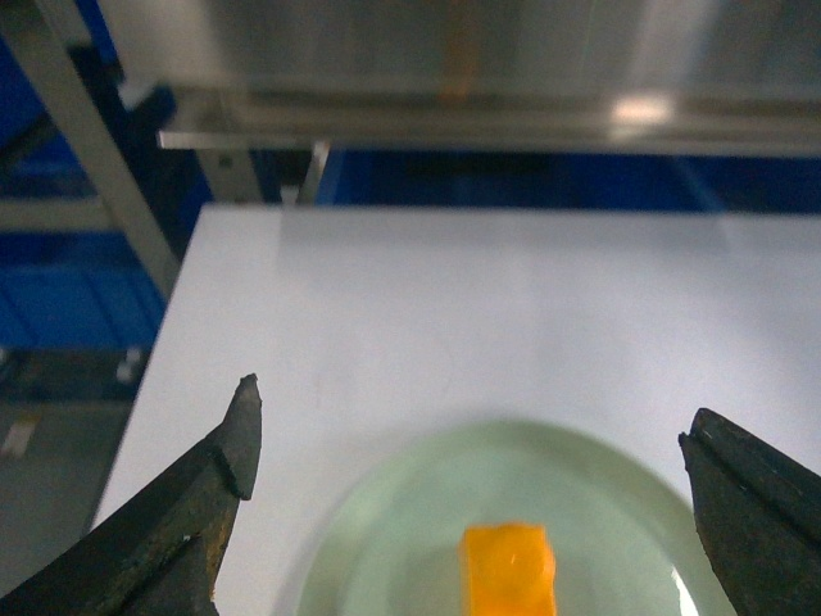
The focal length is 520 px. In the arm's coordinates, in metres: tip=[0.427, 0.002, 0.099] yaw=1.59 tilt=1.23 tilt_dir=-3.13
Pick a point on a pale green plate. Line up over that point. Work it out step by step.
Pale green plate: pixel (399, 540)
Where the gripper would land: (443, 599)
Error right in the image: about -0.019 m
Error up in the image: about 0.023 m
Image right, in the arm's axes = (cos(yaw), sin(yaw)) = (cos(1.59), sin(1.59)) = (-0.019, 1.000)
Image up, in the arm's axes = (-sin(yaw), cos(yaw)) = (-1.000, -0.019)
Move = error right * image right + error up * image up = -0.019 * (-0.019, 1.000) + 0.023 * (-1.000, -0.019) = (-0.023, -0.019) m
New position = tip + move = (0.427, 0.002) + (-0.023, -0.019) = (0.404, -0.017) m
Length of the move = sqrt((-0.023)^2 + (-0.019)^2) = 0.030 m
Lined up before the move (within 0.02 m)? 0.030 >= 0.02, so no
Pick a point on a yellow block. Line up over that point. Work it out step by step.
Yellow block: pixel (509, 570)
Where the gripper would land: (443, 599)
Error right in the image: about 0.022 m
Error up in the image: about -0.001 m
Image right, in the arm's axes = (cos(yaw), sin(yaw)) = (cos(1.59), sin(1.59)) = (-0.019, 1.000)
Image up, in the arm's axes = (-sin(yaw), cos(yaw)) = (-1.000, -0.019)
Move = error right * image right + error up * image up = 0.022 * (-0.019, 1.000) + (-0.001) * (-1.000, -0.019) = (0.001, 0.022) m
New position = tip + move = (0.427, 0.002) + (0.001, 0.022) = (0.428, 0.024) m
Length of the move = sqrt(0.001^2 + 0.022^2) = 0.022 m
Lined up before the move (within 0.02 m)? 0.022 >= 0.02, so no
